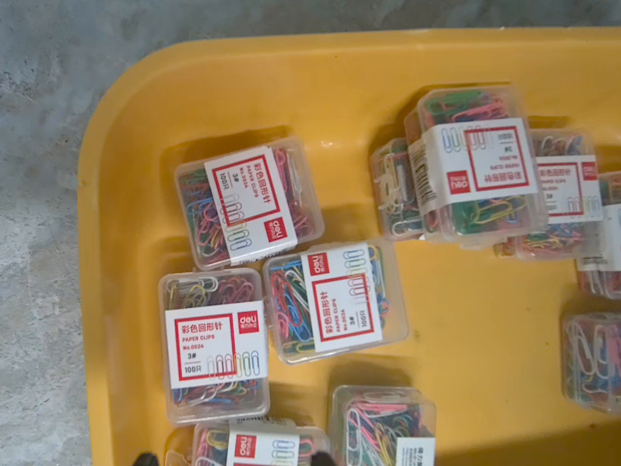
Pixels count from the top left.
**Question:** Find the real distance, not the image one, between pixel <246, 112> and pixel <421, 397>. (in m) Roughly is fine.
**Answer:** 0.17 metres

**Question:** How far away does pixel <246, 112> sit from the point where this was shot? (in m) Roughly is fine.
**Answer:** 0.19 metres

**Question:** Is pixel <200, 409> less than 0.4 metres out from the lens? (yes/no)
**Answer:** yes

